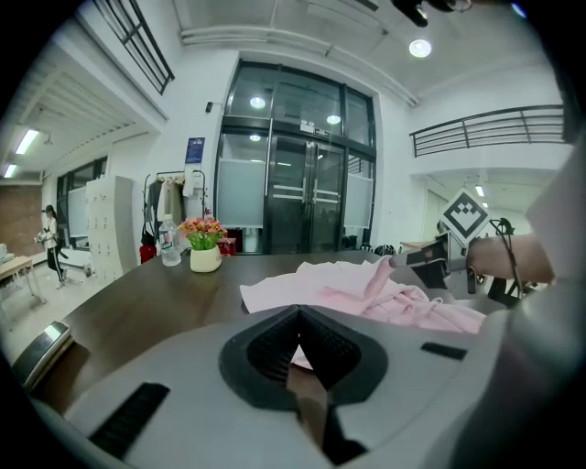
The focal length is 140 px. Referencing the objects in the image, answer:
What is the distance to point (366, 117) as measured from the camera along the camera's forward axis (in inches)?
110.53

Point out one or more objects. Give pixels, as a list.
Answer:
- garment (366, 289)

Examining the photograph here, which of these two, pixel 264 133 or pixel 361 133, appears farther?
pixel 361 133

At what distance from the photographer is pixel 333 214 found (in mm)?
2918

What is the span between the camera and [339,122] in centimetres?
262.1

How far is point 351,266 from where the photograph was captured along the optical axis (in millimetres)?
540

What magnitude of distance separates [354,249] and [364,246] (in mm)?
511

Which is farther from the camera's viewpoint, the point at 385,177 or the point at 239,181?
the point at 385,177

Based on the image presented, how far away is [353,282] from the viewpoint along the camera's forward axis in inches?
16.06

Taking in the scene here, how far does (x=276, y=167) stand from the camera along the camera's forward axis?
7.957ft

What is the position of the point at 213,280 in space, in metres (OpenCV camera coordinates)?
(-0.252, 0.138, 0.380)

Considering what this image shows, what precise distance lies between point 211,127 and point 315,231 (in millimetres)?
2716

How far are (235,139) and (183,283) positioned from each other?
277.3 cm

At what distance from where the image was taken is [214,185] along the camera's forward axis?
2.181m

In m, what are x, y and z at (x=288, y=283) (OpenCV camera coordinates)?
(-0.019, 0.136, 0.384)

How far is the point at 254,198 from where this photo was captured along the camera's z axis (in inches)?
96.75

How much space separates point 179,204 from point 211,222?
1769mm
